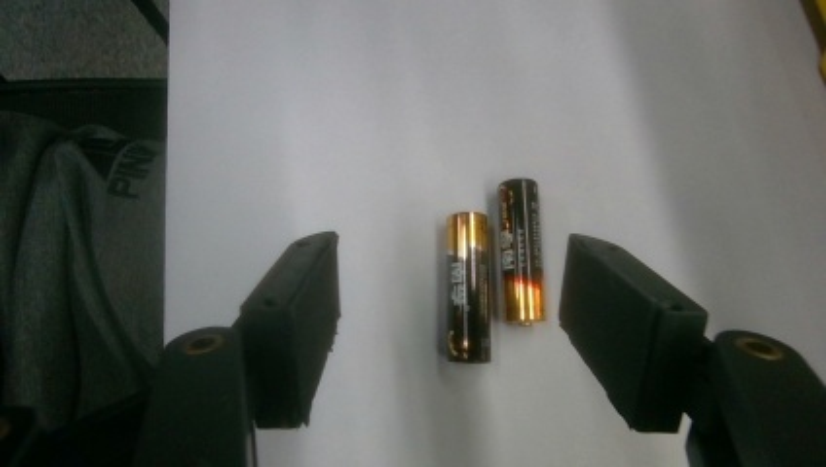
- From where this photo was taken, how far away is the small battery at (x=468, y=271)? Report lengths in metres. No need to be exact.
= 0.14
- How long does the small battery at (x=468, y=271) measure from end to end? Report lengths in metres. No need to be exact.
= 0.05
